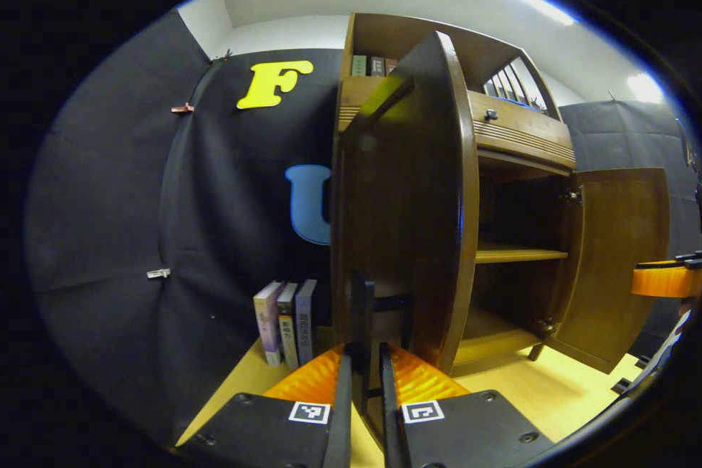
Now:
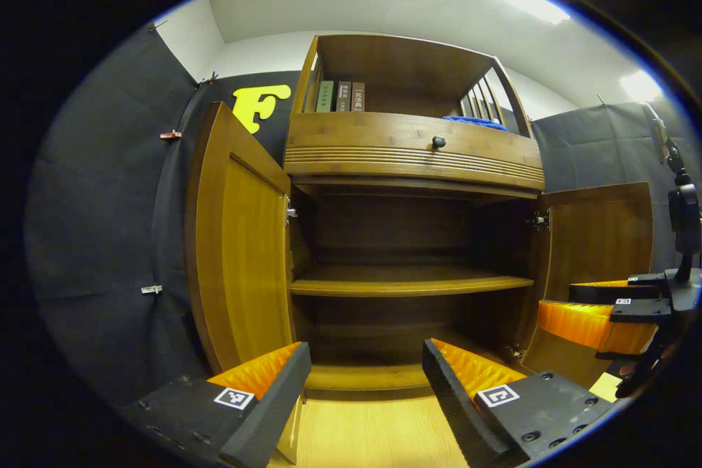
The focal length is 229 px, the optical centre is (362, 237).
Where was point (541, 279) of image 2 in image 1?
[574, 252]
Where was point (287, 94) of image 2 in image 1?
[309, 69]
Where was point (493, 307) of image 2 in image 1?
[523, 283]
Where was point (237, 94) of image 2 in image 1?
[255, 69]
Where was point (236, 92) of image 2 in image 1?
[254, 67]
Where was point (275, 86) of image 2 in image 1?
[297, 61]
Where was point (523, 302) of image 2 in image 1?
[557, 275]
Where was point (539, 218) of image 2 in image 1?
[572, 194]
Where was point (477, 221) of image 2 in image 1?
[505, 198]
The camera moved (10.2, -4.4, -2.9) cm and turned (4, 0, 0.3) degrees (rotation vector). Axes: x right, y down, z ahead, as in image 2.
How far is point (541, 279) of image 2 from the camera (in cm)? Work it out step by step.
Match in image 1: (574, 252)
Lens distortion: too large to triangulate
Estimated depth ~ 39.3 cm
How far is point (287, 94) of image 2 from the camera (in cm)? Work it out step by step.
Match in image 1: (309, 69)
Lens distortion: too large to triangulate
Estimated depth ~ 78.6 cm
